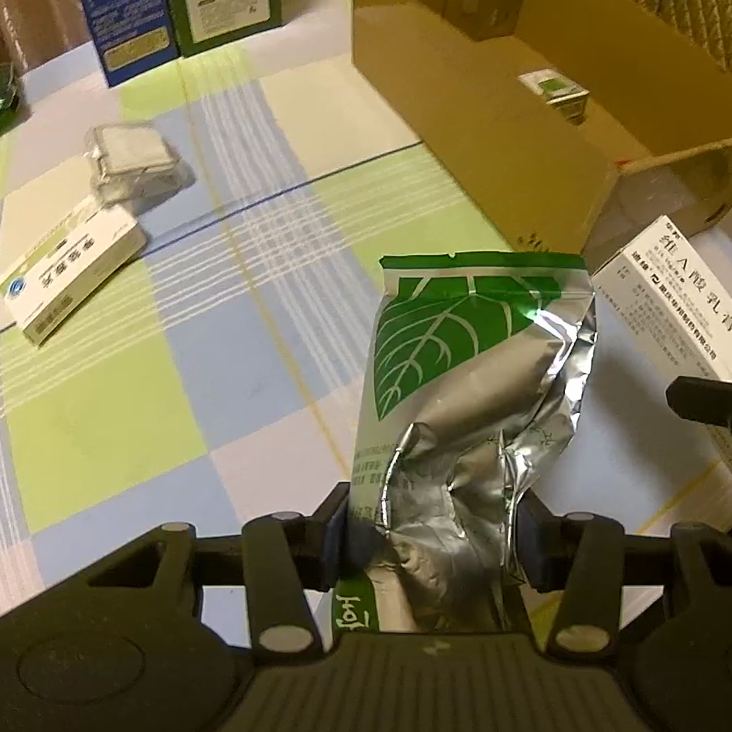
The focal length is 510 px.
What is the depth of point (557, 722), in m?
0.046
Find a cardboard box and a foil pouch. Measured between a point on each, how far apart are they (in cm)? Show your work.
Cardboard box: pixel (482, 24), depth ≈ 46.9 cm
Foil pouch: pixel (482, 343), depth ≈ 13.2 cm
Offset in the image plane ≈ 38.2 cm
Depth offset = 46.9 - 13.2 = 33.7 cm
Total distance = √(offset in the image plane² + depth offset²) = √(38.2² + 33.7²) = 50.9 cm
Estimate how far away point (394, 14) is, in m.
0.328
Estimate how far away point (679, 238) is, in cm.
18.5
